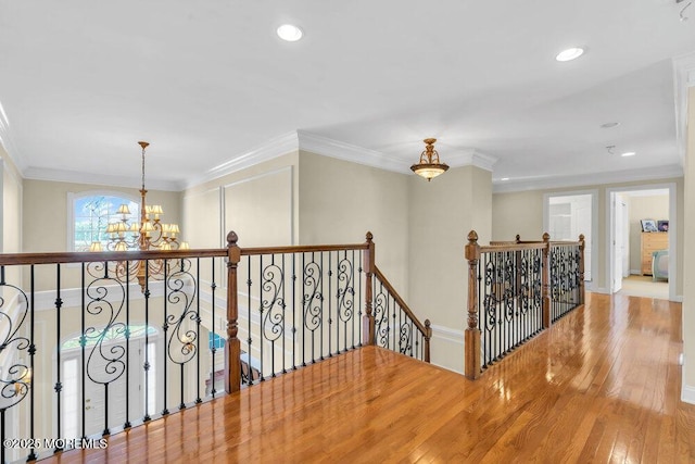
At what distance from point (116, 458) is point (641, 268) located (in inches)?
480

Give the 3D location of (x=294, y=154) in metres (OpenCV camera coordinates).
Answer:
(-0.68, -0.99, 4.31)

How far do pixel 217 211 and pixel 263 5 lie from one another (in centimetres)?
482

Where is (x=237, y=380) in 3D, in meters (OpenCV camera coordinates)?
(-0.81, 1.09, 2.46)

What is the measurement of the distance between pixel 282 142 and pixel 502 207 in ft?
20.1

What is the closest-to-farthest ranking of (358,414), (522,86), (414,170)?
(358,414) → (522,86) → (414,170)

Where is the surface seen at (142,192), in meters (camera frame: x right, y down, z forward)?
(-2.88, -0.55, 4.72)

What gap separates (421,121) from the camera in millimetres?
3715

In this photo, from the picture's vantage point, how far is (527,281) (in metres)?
4.06

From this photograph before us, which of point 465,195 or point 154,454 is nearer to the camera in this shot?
point 154,454

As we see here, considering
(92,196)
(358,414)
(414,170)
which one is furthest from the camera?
(92,196)

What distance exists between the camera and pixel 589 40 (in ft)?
7.20

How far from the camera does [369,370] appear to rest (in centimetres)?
287

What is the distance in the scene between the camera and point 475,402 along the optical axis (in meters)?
2.36

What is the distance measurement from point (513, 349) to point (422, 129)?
8.57ft

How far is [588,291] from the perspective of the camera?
6.98 metres

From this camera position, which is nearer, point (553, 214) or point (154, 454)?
point (154, 454)

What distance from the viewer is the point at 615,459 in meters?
1.82

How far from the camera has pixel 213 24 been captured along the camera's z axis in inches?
80.6

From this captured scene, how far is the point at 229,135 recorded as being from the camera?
425 centimetres

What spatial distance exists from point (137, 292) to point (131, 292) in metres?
0.10

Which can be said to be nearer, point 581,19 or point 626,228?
point 581,19

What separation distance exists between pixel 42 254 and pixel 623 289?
9.50 meters
